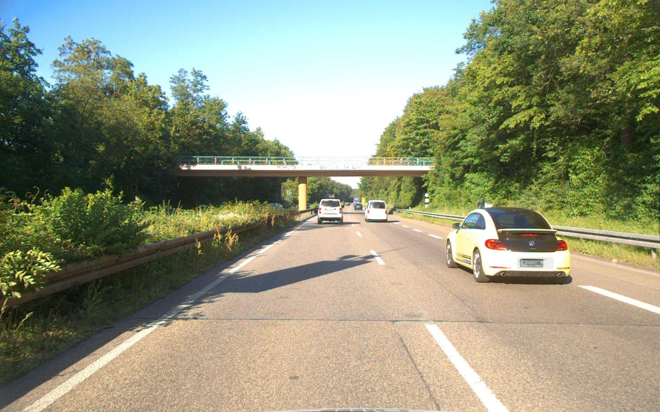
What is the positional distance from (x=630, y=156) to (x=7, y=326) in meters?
23.2

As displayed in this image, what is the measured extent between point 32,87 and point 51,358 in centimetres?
3097

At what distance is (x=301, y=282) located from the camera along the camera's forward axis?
1066 centimetres

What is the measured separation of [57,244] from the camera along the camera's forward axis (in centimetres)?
665

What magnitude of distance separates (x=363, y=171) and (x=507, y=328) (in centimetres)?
6510

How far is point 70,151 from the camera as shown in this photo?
38.9m

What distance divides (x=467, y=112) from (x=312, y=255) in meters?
19.3

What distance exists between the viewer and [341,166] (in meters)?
69.7

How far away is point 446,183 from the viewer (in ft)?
184

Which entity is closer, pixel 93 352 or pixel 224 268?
pixel 93 352

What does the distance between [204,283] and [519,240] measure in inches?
230

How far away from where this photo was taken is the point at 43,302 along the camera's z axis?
20.3ft

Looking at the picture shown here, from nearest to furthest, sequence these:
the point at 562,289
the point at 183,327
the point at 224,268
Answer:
1. the point at 183,327
2. the point at 562,289
3. the point at 224,268

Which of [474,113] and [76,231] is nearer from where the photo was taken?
[76,231]

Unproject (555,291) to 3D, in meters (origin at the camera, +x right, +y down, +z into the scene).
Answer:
(3.93, 1.51, 9.90)

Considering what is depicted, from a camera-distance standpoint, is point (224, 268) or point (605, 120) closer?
point (224, 268)

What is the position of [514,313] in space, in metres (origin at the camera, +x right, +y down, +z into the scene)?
(2.55, 1.50, 7.91)

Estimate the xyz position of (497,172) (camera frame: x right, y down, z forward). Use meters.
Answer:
(11.45, -2.02, 39.20)

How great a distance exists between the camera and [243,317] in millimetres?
7369

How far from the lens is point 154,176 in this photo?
6421 cm

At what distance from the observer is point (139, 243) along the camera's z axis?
28.5ft

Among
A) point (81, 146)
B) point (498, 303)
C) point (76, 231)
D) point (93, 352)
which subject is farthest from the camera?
point (81, 146)

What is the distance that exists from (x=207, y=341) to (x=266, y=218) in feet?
58.6
